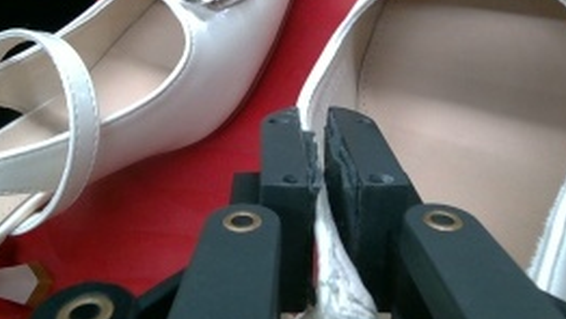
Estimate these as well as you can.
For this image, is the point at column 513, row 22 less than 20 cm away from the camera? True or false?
true
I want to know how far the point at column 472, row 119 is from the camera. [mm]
141 mm
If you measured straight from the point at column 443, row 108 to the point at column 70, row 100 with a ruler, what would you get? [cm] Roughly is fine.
12 cm
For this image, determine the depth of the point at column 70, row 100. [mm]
140 mm
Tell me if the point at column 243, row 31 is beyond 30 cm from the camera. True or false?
false
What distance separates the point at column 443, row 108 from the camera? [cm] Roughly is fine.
15 cm
